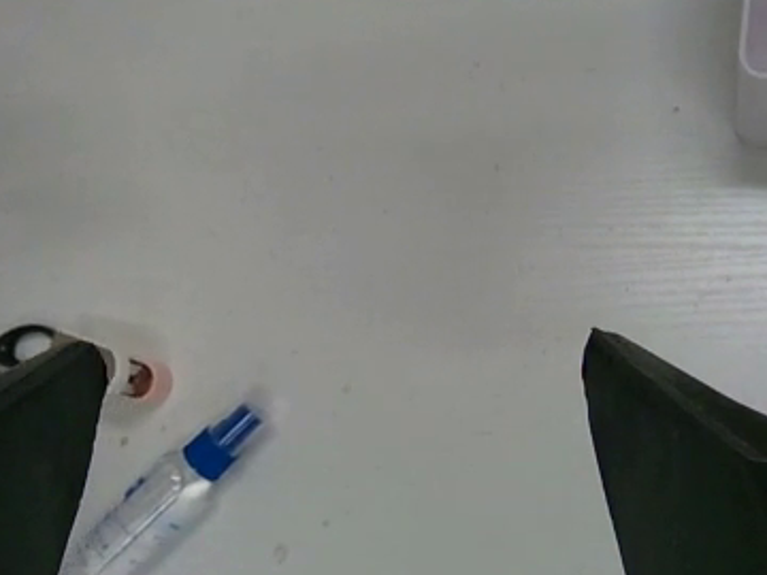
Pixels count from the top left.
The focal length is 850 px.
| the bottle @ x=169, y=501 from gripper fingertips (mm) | 283 |
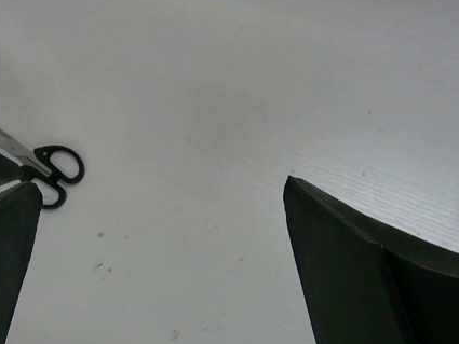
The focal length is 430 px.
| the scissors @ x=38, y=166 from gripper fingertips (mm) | 305 |
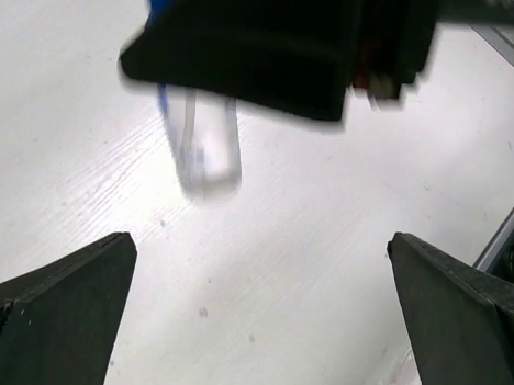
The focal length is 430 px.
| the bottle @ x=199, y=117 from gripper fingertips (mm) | 70 |
